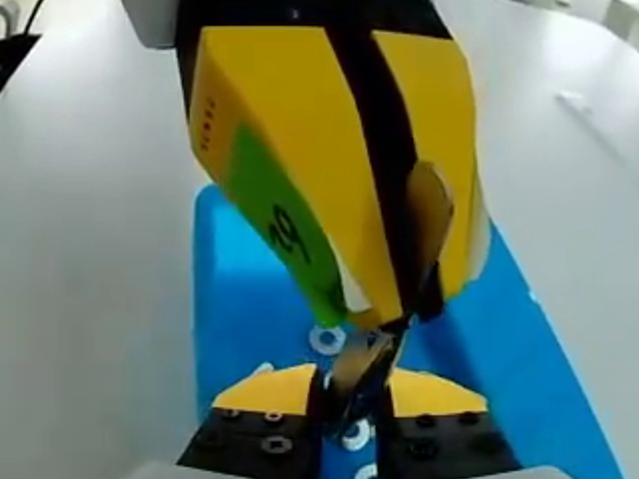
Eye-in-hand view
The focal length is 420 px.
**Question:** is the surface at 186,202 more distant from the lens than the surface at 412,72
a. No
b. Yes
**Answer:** b

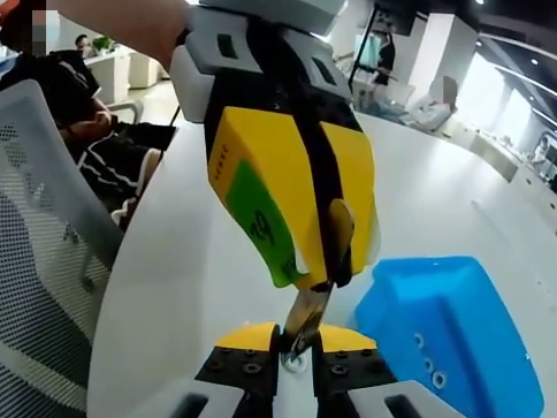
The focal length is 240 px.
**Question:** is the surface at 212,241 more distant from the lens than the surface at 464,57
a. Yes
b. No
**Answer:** b

